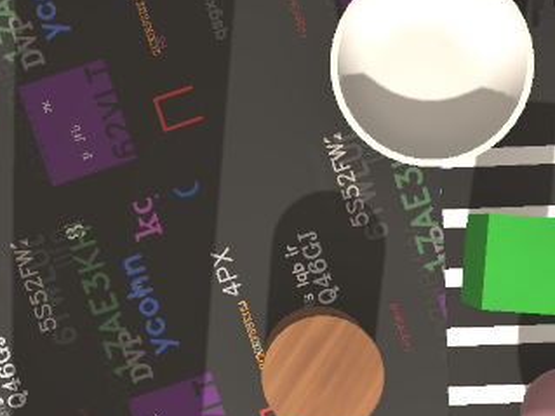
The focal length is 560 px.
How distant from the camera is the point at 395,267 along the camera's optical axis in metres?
0.260

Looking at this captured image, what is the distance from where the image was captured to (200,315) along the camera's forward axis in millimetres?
259

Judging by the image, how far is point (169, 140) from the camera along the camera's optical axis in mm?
262

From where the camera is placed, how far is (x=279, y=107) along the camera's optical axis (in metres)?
0.262

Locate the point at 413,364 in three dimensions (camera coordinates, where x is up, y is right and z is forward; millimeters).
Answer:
(-74, 64, 259)

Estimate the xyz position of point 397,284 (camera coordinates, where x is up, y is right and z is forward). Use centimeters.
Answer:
(-3.6, 5.7, 26.0)

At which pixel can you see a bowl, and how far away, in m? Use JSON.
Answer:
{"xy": [432, 63], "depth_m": 0.259}

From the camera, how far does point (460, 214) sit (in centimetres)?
26.1

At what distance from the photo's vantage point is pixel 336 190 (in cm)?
26.1

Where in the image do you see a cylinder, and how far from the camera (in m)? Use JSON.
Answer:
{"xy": [320, 371], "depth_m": 0.231}

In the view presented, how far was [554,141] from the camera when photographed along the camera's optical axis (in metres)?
0.262

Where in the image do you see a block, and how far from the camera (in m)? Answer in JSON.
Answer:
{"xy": [515, 263], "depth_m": 0.233}

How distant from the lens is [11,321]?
259 millimetres
